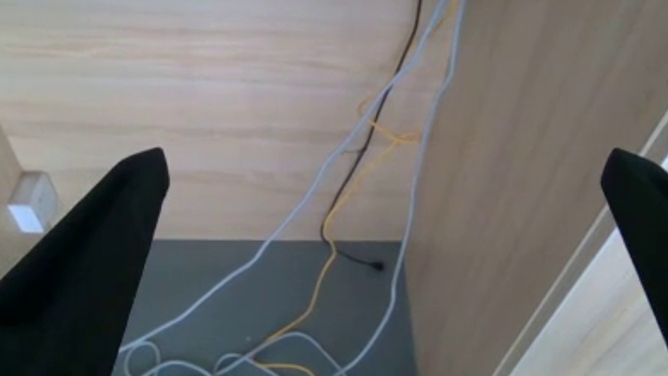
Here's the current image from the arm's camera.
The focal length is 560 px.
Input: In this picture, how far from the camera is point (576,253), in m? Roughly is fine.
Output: 0.48m
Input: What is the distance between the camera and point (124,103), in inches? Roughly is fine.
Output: 37in
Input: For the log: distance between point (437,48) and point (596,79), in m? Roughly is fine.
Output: 0.41m
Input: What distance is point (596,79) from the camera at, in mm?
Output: 465mm
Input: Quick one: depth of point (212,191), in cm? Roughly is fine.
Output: 109cm
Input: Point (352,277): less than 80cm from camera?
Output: No
